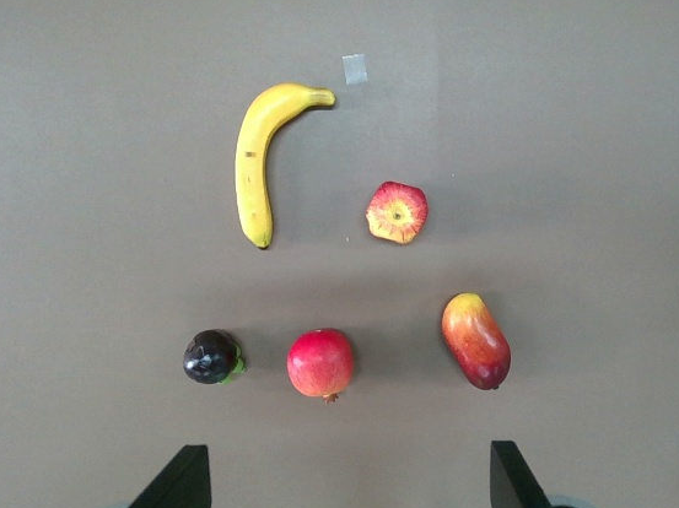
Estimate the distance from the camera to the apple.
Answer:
The camera is 498 mm from the apple.
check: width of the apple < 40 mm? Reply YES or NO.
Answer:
NO
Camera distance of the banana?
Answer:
513 mm.
